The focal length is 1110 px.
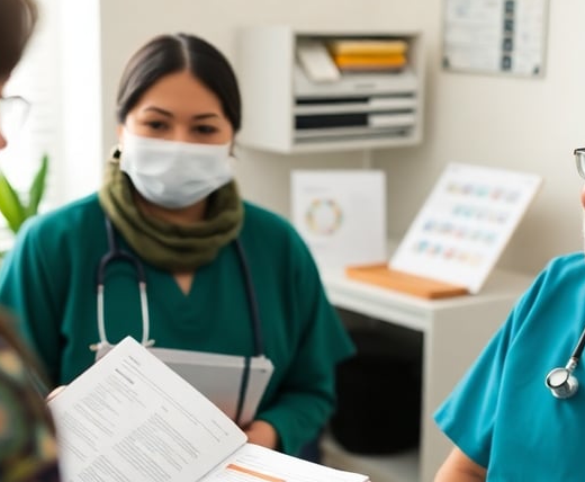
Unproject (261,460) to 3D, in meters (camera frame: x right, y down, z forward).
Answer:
(-0.04, 0.30, 1.51)

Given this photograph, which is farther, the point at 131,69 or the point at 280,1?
the point at 280,1

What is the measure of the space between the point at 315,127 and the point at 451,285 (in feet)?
2.18

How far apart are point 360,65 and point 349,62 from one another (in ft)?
0.12

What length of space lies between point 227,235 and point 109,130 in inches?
50.3

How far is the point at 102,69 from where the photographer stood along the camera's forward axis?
3.07 meters

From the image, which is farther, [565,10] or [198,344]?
[565,10]

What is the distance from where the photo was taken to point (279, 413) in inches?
76.6

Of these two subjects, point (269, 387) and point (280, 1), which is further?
point (280, 1)

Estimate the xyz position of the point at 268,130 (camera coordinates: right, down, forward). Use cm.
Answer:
(-7, -32, 322)

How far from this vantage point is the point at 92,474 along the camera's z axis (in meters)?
1.46

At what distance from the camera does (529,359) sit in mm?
1663

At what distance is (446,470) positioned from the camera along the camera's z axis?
69.4 inches

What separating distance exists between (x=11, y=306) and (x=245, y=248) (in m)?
0.42

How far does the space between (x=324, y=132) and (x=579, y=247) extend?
0.80 metres

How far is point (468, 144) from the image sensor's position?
3298 mm

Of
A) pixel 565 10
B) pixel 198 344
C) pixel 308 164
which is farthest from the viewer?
pixel 308 164

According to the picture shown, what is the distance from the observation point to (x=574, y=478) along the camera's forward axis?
1538 millimetres

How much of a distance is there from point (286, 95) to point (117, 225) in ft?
4.32

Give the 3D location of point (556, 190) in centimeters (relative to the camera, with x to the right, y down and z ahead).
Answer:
(72, -14, 302)

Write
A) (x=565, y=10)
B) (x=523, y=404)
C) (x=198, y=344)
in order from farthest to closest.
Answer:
(x=565, y=10) → (x=198, y=344) → (x=523, y=404)

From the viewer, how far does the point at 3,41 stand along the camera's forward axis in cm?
81

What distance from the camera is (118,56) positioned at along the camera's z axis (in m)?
3.09
